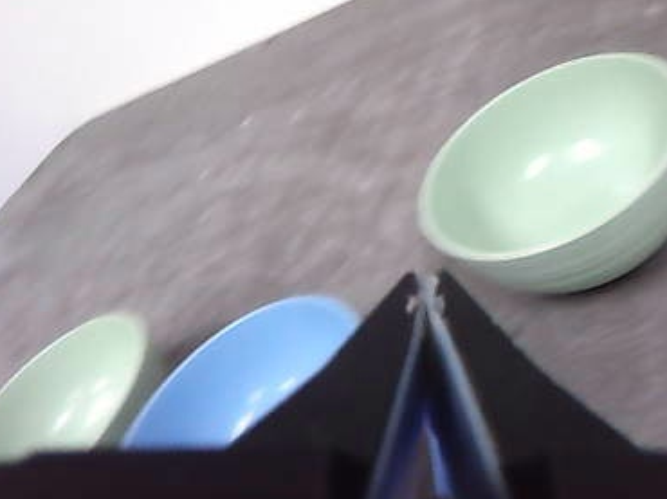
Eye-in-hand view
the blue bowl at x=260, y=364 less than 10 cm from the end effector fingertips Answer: No
